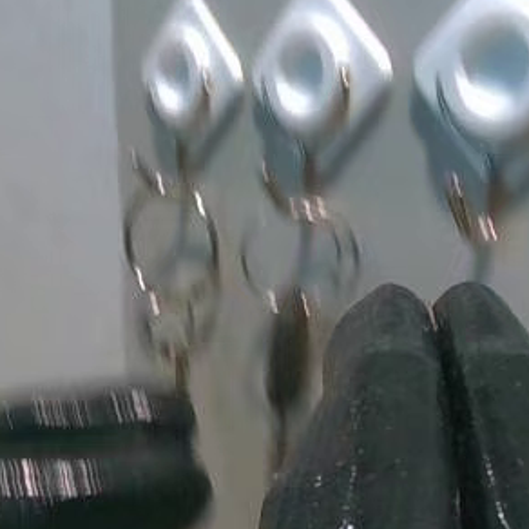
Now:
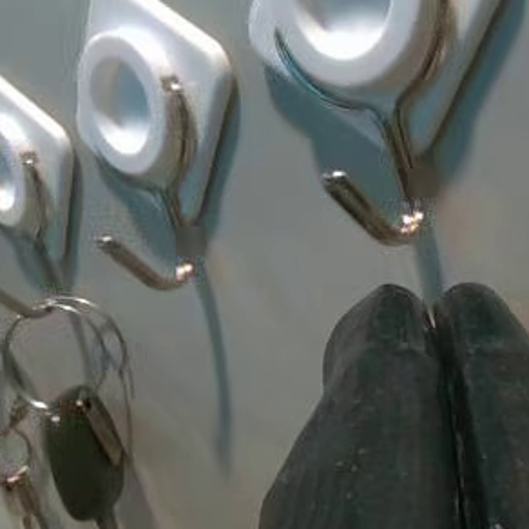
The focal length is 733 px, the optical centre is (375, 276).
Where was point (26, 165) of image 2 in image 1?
[341, 82]
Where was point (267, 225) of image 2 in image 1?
out of view
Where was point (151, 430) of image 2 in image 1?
hidden
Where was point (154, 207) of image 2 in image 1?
[470, 164]
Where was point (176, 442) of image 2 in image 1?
hidden
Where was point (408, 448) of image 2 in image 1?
on the gripper
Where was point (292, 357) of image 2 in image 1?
out of view
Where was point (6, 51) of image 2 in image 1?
out of view
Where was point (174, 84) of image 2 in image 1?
out of view
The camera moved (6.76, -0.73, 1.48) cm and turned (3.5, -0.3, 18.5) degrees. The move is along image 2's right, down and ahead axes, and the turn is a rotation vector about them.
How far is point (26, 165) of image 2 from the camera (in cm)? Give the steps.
Match in image 1: (341, 82)
Lens distortion: small
With the camera's turn undone = (341, 82) rotated by (-3.5, 0.3, -18.5) degrees = (293, 148)
Disparity in x = 293 - 26 = 267 px
Pixels from centre = 293 - 375 = -82 px
Depth = (focal length * move right - pixels from centre * move ahead) / disparity = (733 * 6.76 - (-82) * 1.48) / 267 = (4955.08 - (-121.36)) / 267 = 5076.44 / 267 = 19.0 cm
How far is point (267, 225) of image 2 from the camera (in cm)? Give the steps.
Match in image 1: out of view, so can't triangulate
Depth by eye ~ 15.2 cm
